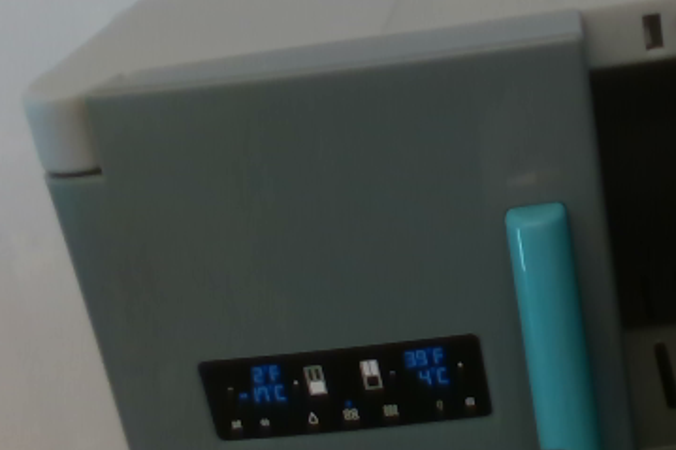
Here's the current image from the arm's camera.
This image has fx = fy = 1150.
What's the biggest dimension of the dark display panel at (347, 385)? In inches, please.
roughly 3.1 in

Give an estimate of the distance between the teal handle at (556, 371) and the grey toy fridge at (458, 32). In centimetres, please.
roughly 9.6 cm

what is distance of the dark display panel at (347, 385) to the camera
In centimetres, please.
roughly 32.7 cm

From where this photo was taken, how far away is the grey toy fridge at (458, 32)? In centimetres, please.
roughly 31.5 cm

